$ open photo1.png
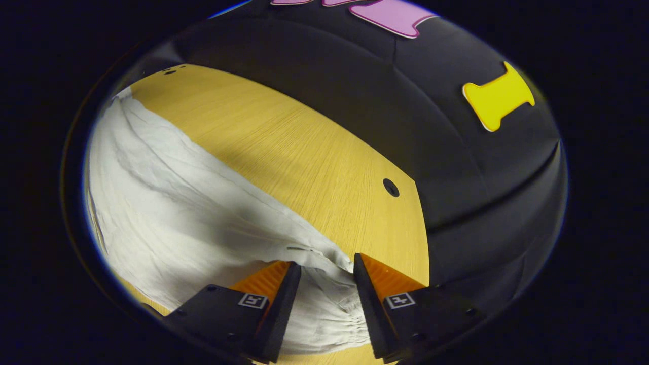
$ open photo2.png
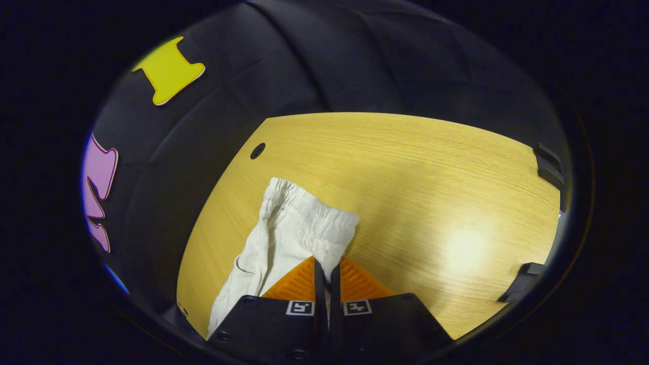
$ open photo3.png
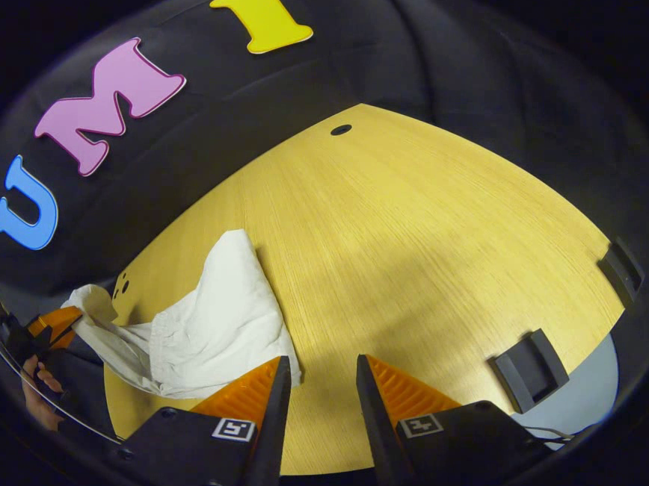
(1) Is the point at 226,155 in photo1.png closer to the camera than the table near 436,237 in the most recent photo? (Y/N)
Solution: Y
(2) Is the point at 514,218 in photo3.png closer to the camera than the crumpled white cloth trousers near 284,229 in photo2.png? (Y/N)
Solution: N
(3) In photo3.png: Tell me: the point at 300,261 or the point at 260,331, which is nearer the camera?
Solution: the point at 260,331
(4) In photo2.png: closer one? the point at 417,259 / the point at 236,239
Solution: the point at 417,259
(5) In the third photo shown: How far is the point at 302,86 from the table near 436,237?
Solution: about 60.1 cm
